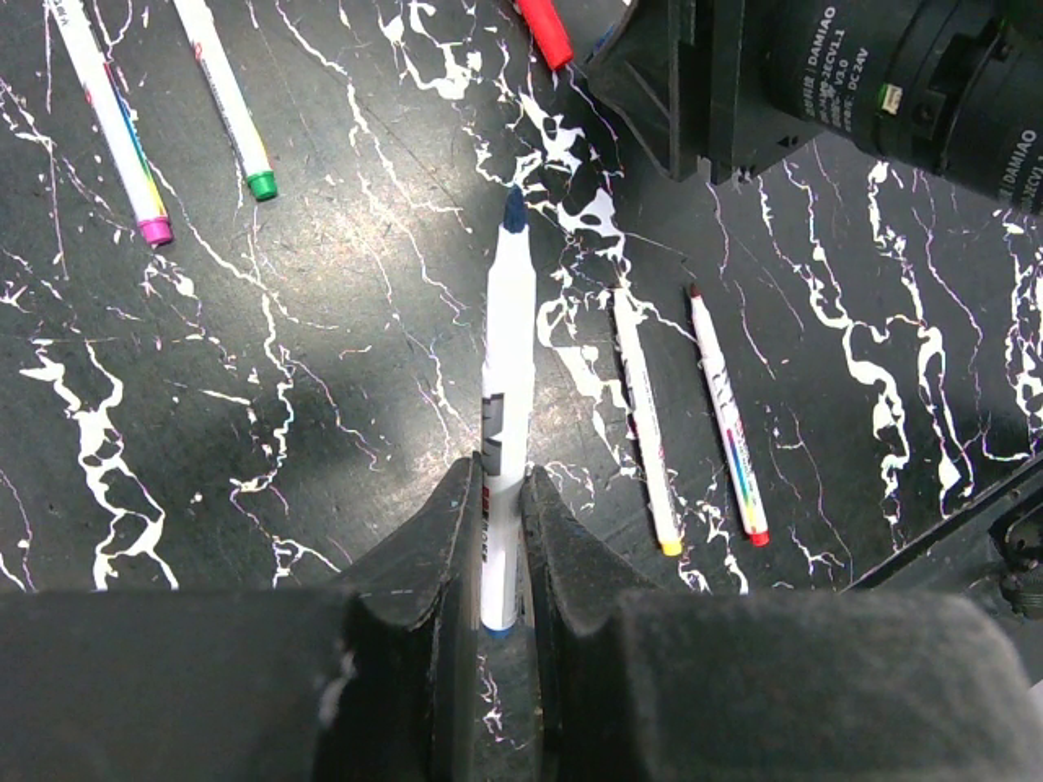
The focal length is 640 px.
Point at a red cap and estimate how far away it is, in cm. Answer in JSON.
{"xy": [551, 49], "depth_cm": 26.4}
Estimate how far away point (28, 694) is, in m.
0.031
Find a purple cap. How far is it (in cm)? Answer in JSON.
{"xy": [157, 232], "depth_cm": 22.9}
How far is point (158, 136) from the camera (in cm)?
23.3
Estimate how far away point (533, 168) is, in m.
0.275
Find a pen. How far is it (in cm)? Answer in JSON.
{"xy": [752, 509], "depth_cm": 31.3}
